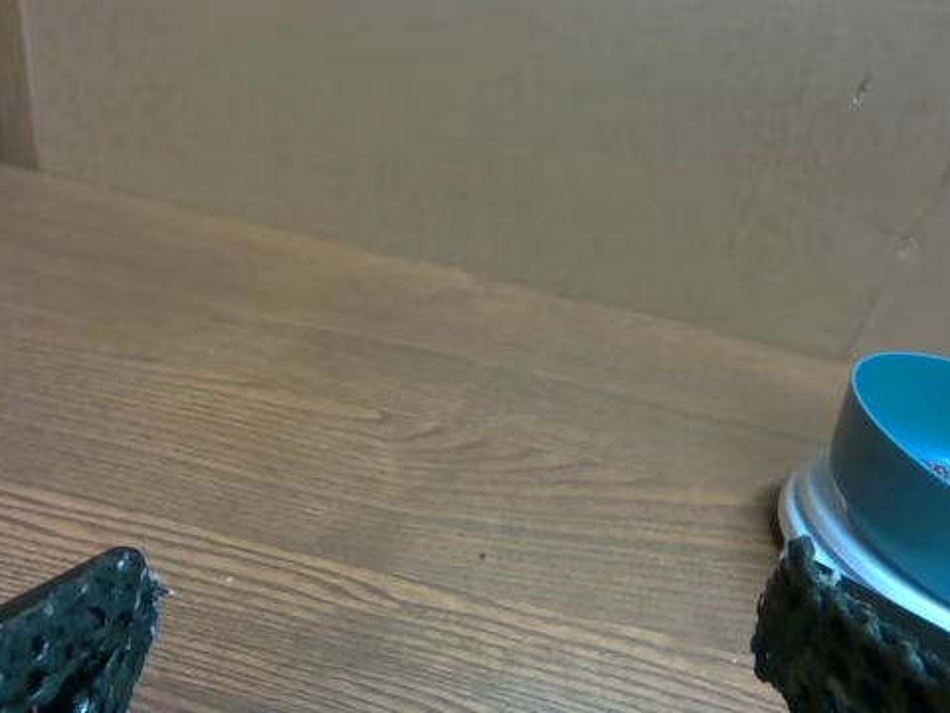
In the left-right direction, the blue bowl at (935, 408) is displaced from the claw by 27.9 cm right.
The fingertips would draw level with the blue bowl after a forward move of 26.0 cm.
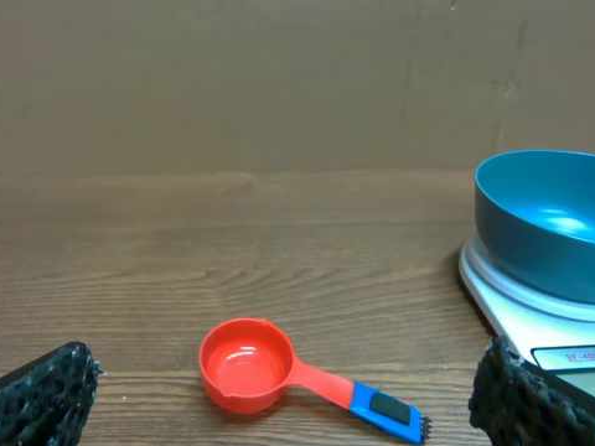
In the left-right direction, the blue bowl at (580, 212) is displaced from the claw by 27.3 cm right.
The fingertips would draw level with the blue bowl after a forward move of 27.3 cm.
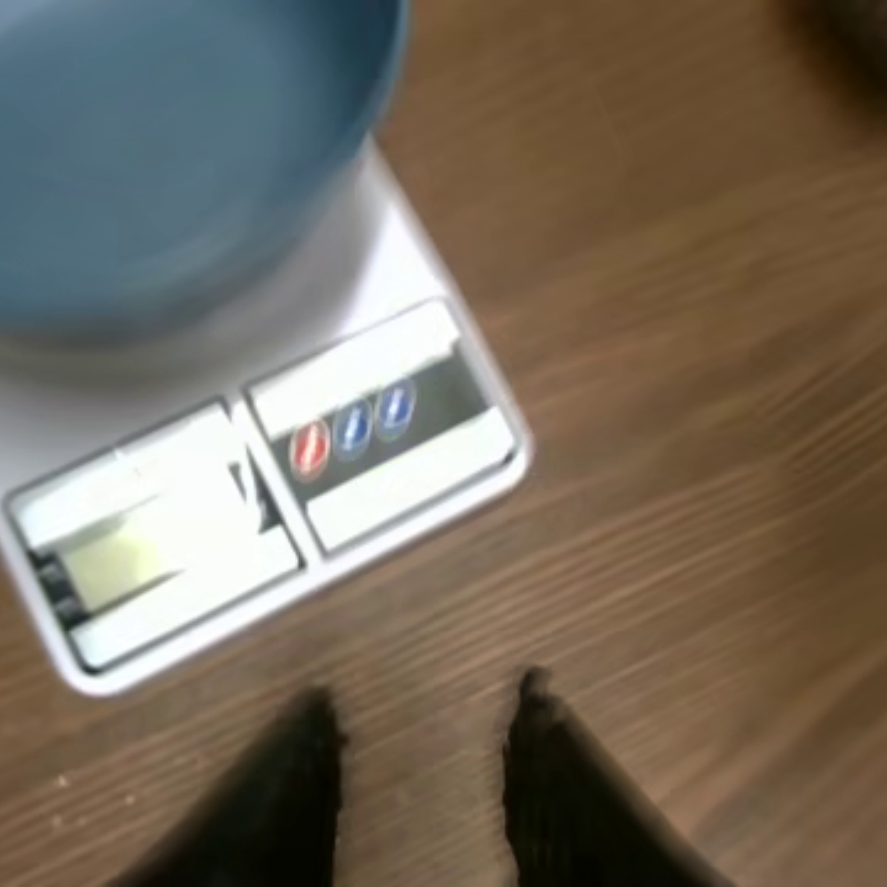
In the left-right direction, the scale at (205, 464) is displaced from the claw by 6.7 cm left.
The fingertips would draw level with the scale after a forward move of 13.6 cm.
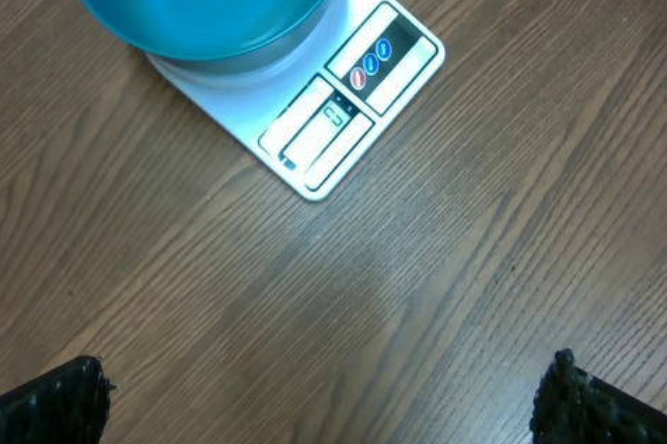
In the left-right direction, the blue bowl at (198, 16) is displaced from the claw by 9.1 cm left.
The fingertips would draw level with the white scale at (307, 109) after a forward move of 25.6 cm.
